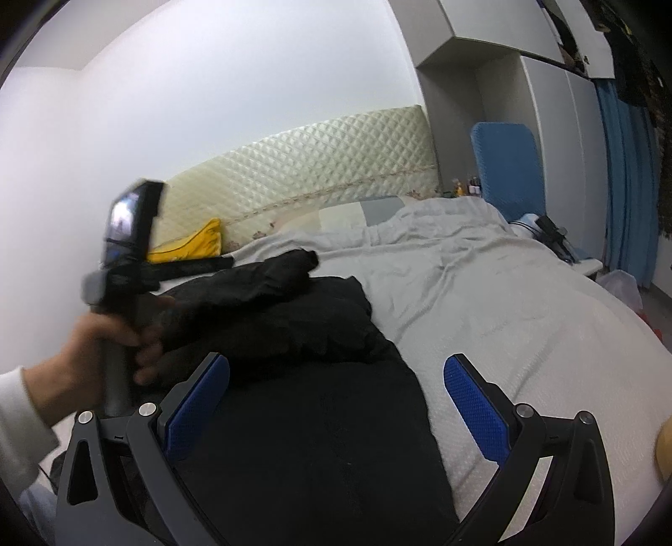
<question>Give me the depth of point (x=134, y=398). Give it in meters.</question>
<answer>about 0.163 m</answer>
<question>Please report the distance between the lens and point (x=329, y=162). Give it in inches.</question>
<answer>about 45.4 in</answer>
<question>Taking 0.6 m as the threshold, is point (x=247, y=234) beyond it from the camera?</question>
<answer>yes</answer>
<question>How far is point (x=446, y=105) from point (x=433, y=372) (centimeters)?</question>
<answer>about 135.7 cm</answer>
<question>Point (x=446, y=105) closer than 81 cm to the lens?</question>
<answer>no</answer>
